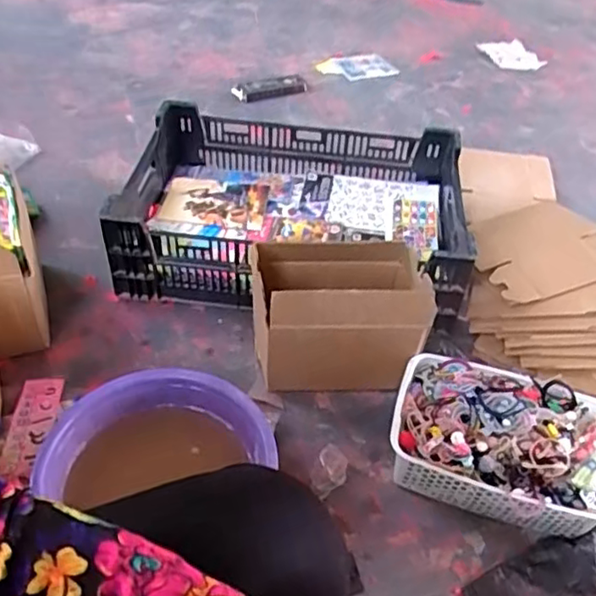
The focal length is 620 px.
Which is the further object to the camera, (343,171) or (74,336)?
(343,171)

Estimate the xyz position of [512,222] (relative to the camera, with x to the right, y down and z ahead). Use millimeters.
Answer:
(430, -152, 1238)

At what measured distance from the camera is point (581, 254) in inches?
41.95

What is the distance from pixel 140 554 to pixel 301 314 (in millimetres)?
578

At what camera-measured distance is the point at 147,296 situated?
1104 millimetres

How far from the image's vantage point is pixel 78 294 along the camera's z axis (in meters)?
1.124

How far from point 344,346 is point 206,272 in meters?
0.296

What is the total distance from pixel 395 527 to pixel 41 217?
0.915 meters

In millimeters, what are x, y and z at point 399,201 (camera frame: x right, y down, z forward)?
(198, -189, 1206)

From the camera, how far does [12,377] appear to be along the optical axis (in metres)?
1.001

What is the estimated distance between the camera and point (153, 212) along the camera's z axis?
3.944 ft

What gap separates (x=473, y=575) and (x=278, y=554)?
1.722ft

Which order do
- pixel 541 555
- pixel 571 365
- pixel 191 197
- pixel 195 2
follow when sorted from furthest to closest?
pixel 195 2 → pixel 191 197 → pixel 571 365 → pixel 541 555

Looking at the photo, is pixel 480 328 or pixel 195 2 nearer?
pixel 480 328

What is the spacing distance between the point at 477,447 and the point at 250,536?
20.09 inches

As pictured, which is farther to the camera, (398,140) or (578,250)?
(398,140)

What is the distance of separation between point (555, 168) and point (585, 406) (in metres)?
0.742

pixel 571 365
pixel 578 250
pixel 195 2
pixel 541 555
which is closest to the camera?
pixel 541 555

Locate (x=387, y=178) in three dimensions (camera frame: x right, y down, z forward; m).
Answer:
(0.185, -0.248, 1.280)

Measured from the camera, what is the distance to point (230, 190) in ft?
4.028

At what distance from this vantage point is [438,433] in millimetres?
817

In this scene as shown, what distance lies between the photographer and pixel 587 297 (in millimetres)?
996

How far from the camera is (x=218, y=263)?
1.038m
